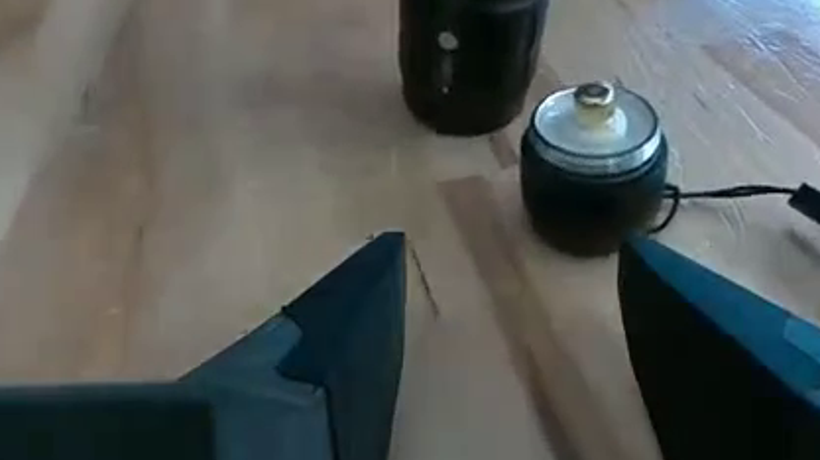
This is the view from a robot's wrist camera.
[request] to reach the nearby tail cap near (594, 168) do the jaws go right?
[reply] yes
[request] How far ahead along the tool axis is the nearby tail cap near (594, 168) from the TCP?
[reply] approx. 12 mm
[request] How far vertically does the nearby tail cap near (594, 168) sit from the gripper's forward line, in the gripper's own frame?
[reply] up: 13 mm
